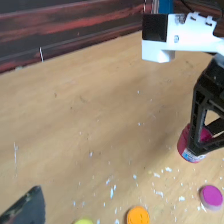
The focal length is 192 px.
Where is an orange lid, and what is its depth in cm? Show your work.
Pixel: (137, 220)
Opposite edges: (126, 220), (149, 220)
Apparent span = 149 - 126 = 23 px
Real span: about 3.3 cm
Depth = focal length * real span / apparent span = 192 * 3.3 / 23 = 27.5 cm
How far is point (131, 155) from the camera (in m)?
0.356
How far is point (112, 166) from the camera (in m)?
0.336
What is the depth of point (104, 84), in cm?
52.5
